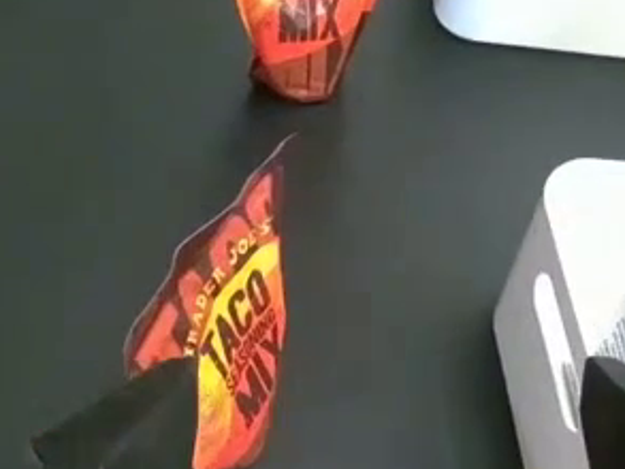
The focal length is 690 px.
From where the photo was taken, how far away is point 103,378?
0.275 m

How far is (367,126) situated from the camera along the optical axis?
1.228 ft

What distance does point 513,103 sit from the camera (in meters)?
0.399

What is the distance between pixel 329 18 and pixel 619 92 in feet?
0.621

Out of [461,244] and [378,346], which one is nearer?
[378,346]

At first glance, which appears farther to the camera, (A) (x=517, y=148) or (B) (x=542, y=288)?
(A) (x=517, y=148)

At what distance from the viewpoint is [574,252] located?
0.254 m

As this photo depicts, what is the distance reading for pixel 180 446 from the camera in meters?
0.092

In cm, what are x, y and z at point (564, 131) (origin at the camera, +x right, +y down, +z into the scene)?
(14.2, -5.8, 39.1)

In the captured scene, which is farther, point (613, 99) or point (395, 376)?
point (613, 99)

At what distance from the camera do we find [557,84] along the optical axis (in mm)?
413

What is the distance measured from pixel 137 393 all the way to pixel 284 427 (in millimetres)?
190

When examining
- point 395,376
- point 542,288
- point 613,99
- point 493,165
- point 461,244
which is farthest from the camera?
point 613,99

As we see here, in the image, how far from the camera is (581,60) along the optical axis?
42.9cm

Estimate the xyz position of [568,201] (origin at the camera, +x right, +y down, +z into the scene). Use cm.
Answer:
(9.5, -1.2, 25.6)

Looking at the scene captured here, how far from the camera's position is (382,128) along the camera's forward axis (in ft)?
1.232

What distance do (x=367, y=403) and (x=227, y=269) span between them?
11.5cm

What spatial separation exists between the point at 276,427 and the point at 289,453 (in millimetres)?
12

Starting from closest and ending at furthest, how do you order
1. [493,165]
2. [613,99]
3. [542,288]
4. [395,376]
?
[542,288]
[395,376]
[493,165]
[613,99]

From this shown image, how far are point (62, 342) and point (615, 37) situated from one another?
1.160 ft

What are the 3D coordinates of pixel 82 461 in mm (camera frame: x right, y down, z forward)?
(-24, 24, 70)

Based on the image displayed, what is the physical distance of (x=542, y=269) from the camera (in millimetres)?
250

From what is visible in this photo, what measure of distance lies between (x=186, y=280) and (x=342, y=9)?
215 millimetres
